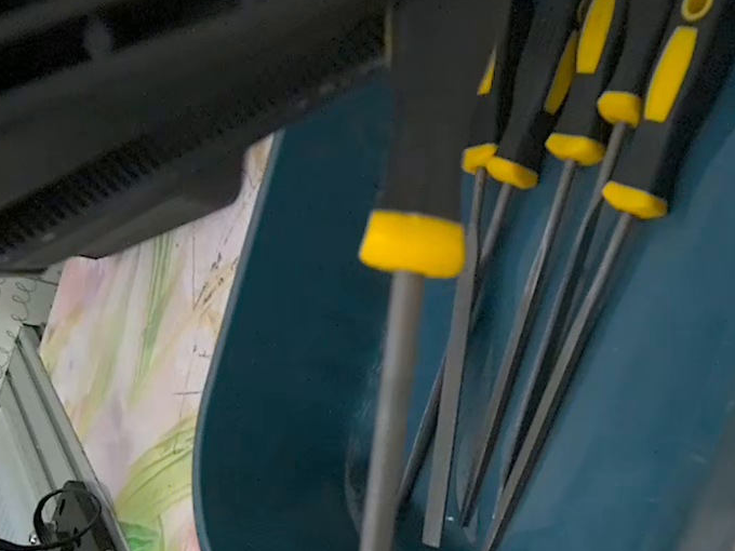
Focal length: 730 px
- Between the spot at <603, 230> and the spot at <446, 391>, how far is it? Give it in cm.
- 6.8cm
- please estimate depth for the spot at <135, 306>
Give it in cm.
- 46.5cm
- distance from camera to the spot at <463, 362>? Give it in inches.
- 9.3in
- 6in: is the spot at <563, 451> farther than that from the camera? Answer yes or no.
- yes
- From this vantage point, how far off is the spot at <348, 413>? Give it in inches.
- 10.7in
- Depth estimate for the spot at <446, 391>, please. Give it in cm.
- 23.8cm
